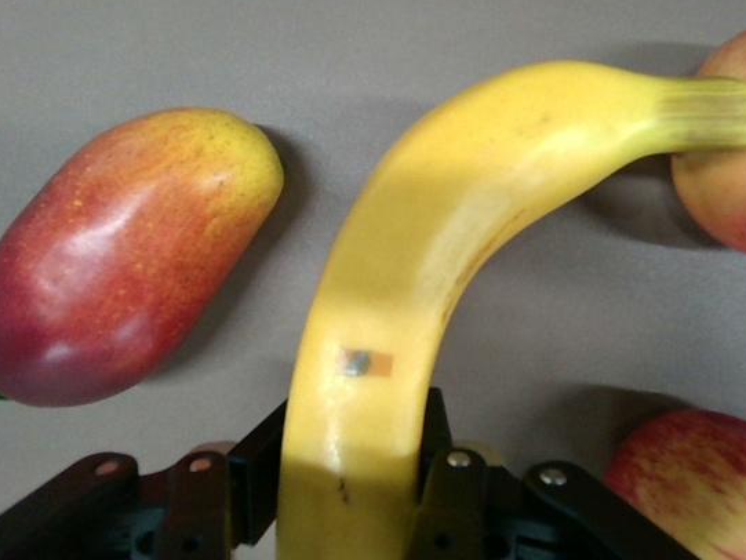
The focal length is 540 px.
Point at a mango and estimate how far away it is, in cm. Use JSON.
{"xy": [115, 257], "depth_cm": 15.6}
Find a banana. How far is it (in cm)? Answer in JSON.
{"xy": [418, 272], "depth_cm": 11.8}
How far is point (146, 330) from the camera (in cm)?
16.5
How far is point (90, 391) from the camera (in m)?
0.170
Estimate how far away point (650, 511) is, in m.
0.161
